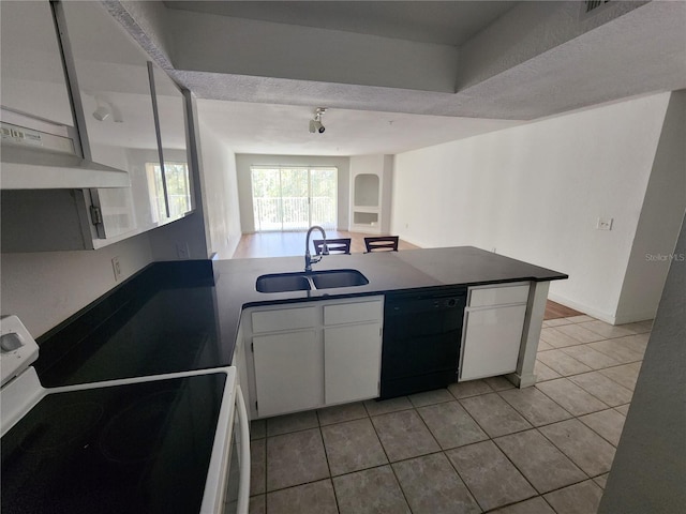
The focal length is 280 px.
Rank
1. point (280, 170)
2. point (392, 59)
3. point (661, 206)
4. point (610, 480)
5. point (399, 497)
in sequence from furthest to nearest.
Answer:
point (280, 170) > point (661, 206) > point (392, 59) > point (399, 497) > point (610, 480)

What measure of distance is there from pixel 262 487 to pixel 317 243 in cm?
189

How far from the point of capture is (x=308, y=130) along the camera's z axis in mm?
4418

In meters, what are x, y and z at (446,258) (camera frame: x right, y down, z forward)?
(0.90, 0.01, 2.44)

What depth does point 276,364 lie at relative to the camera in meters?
1.67

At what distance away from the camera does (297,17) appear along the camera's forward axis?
1.55 m

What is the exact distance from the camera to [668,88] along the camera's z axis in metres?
2.19

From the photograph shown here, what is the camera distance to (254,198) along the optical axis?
841cm

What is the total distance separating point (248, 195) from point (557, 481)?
8410mm

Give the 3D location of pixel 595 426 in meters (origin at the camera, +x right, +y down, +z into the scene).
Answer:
(1.65, 1.11, 1.82)

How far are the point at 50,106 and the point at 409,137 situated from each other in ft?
16.7

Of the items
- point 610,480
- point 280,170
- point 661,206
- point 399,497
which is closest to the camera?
point 610,480

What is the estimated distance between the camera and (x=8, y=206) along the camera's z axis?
77cm

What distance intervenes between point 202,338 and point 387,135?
180 inches

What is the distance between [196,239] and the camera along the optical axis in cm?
195

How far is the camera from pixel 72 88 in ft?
2.32

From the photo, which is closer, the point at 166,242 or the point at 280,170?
the point at 166,242

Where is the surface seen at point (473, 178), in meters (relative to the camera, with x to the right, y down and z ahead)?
(2.38, -1.44, 5.11)

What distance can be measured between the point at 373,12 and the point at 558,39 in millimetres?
914

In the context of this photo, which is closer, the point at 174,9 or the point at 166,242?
the point at 174,9

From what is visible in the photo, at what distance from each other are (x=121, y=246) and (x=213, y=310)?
2.29ft

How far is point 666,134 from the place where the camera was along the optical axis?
8.47 ft

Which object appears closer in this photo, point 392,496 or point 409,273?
point 392,496
